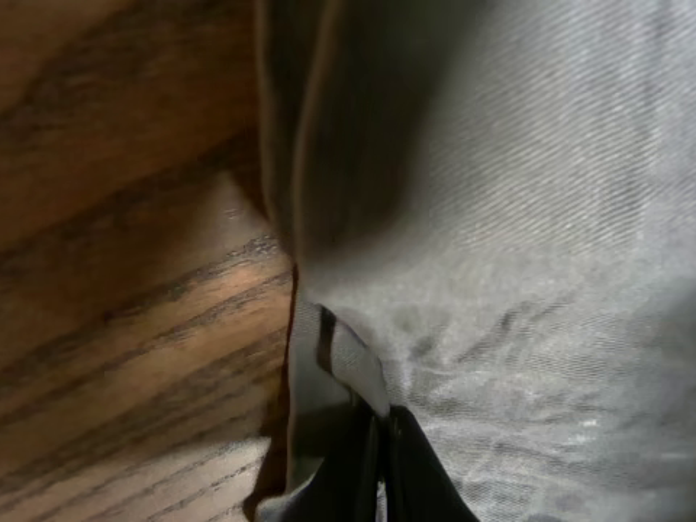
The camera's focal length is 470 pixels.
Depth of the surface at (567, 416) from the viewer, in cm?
10.8 cm.
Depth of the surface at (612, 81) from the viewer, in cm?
7.6 cm.
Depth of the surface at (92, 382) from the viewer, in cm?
7.8 cm.
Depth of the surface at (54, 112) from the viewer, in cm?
6.3 cm.
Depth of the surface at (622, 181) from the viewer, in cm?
8.4 cm.
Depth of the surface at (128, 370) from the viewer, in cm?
7.9 cm.
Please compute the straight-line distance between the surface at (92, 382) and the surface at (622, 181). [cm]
9.8 cm.
